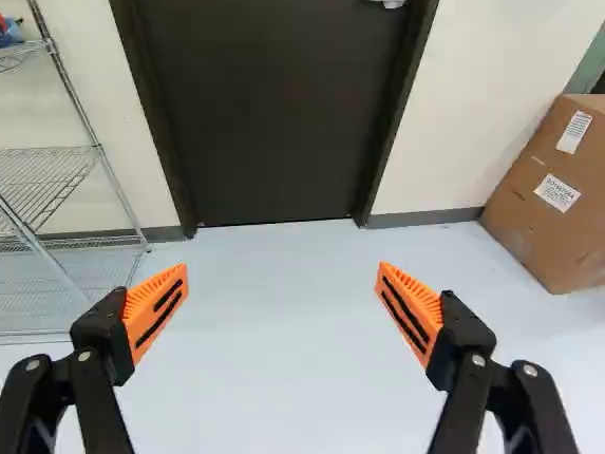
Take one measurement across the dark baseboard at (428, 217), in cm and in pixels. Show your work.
Actual size ~ 65.6 cm
Edges: (366, 222), (481, 213)
Size in pixels = sqrt((481 - 366)**2 + (222 - 213)**2) = 115 px
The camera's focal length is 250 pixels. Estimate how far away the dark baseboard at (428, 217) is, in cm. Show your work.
Distance from the camera = focal length * actual size / size in pixels = 250 * 65.6 / 115 = 142.6 cm
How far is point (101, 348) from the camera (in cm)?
10.7
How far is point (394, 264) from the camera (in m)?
1.185
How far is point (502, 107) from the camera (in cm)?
101.8
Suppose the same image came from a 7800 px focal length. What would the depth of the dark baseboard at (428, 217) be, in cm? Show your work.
Distance from the camera = focal length * actual size / size in pixels = 7800 * 65.6 / 115 = 4449.4 cm
